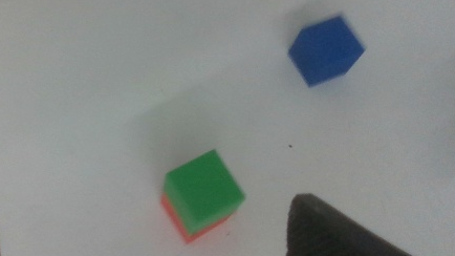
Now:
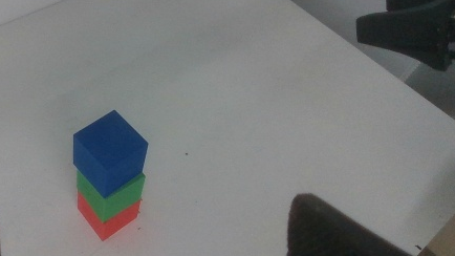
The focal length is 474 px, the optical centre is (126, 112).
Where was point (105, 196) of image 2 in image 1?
[198, 223]
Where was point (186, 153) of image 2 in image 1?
[290, 145]
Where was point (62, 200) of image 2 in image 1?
[142, 191]
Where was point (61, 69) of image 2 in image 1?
[147, 25]
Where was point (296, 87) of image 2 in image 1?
[438, 66]
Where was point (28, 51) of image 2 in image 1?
[111, 0]
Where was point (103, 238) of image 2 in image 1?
[187, 242]
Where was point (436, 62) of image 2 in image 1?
moved
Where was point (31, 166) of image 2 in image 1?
[110, 145]
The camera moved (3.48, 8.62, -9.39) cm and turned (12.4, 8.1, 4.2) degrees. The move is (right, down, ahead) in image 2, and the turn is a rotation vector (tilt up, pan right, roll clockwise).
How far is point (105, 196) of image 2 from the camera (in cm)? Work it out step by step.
Match in image 1: (198, 223)
Lens distortion: small
Without the rotation = (198, 223) rotated by (-12.4, -8.1, -4.2) degrees = (146, 333)
Disparity in y = 333 - 196 = 137 px
Pixels from centre = 333 - 112 = 221 px
Depth = (focal length · move down - pixels from centre · move ahead) / disparity = (474 · 8.62 - 221 · (-9.39)) / 137 = (4085.88 - (-2075.19)) / 137 = 6161.07 / 137 = 45.0 cm
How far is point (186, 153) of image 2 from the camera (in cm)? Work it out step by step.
Match in image 1: (290, 145)
Lens distortion: small
Without the rotation = (290, 145) rotated by (-12.4, -8.1, -4.2) degrees = (228, 238)
Disparity in y = 238 - 153 = 85 px
Pixels from centre = 238 - 112 = 126 px
Depth = (focal length · move down - pixels from centre · move ahead) / disparity = (474 · 8.62 - 126 · (-9.39)) / 85 = (4085.88 - (-1183.14)) / 85 = 5269.02 / 85 = 62.0 cm
